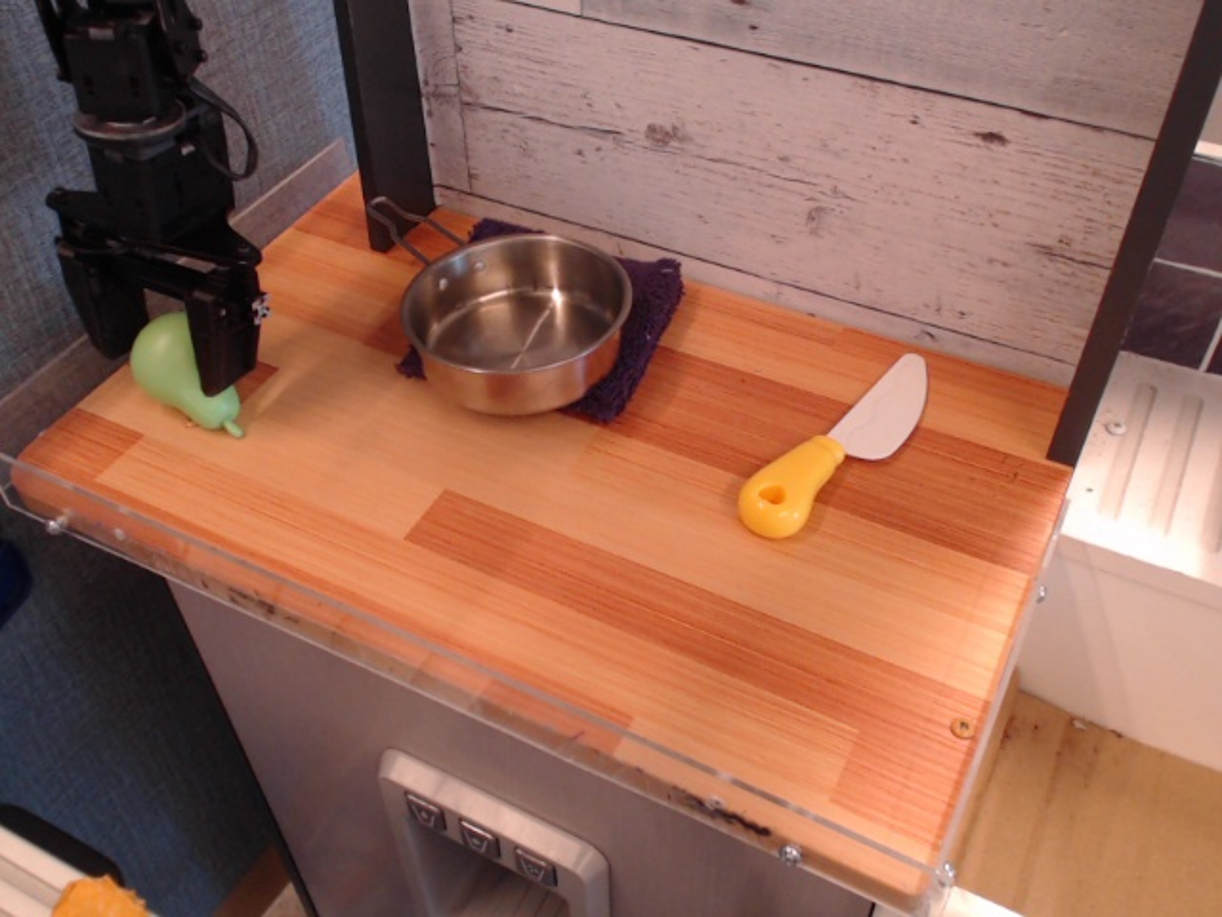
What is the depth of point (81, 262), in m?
0.47
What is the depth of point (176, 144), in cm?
43.9
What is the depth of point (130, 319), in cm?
50.3
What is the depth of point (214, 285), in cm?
45.2
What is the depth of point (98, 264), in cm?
47.7
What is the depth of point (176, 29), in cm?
41.5
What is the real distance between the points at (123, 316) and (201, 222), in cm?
6.7
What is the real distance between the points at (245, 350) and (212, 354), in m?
0.03
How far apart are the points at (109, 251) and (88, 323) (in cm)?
3.4
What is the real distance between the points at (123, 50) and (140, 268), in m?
0.09
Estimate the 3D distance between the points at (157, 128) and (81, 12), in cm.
4.8
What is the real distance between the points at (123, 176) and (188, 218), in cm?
3.0
